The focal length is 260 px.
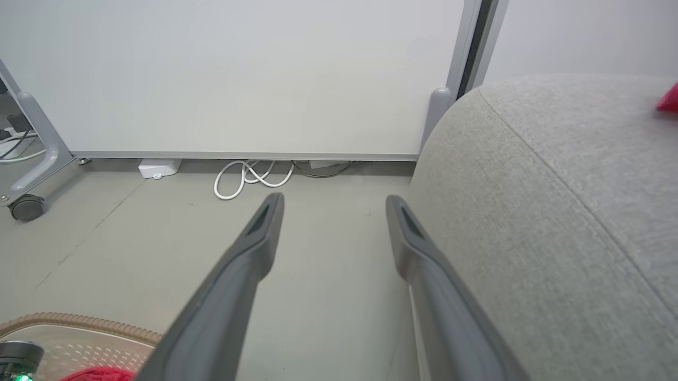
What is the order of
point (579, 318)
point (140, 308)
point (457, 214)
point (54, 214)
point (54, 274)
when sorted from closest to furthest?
point (579, 318)
point (457, 214)
point (140, 308)
point (54, 274)
point (54, 214)

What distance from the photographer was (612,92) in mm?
182

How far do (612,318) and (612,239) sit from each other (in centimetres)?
3.4

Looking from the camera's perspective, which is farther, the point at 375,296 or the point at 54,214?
the point at 54,214

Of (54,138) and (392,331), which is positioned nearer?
(392,331)

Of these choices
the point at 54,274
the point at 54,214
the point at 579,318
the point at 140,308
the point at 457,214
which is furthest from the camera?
the point at 54,214

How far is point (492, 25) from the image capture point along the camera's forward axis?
0.452 meters

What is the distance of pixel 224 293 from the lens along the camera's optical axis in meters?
0.066

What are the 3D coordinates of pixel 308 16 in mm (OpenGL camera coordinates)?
(-49, 311, -458)

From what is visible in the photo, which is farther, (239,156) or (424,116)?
(239,156)

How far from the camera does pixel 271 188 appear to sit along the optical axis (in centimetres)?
66.3

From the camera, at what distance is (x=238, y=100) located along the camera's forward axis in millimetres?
567

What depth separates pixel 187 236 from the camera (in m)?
0.545

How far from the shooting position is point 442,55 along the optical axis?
0.491 m

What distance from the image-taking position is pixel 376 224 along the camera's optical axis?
0.569 meters

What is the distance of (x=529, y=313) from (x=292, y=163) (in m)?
0.675

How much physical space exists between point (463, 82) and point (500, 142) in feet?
1.376

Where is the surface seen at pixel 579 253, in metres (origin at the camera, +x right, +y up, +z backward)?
(0.108, -0.028, -0.111)

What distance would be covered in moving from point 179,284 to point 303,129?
15.68 inches

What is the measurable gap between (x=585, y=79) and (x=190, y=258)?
623mm

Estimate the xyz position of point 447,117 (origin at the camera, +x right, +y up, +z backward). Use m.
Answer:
(0.124, 0.081, -0.288)

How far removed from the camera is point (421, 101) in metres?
0.551

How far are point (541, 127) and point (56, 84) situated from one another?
88.5 cm
